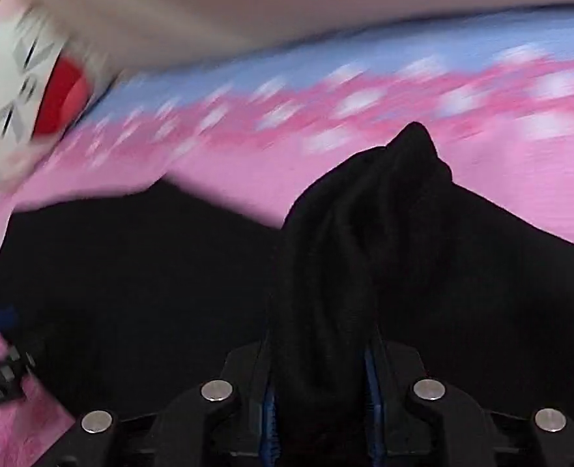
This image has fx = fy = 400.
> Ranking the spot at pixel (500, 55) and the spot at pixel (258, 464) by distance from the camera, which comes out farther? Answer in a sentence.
The spot at pixel (500, 55) is deeper.
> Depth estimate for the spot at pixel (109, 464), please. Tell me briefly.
Maybe 0.055 metres.
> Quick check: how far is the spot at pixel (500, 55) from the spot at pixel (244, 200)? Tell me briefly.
Around 0.270 metres, point to point.
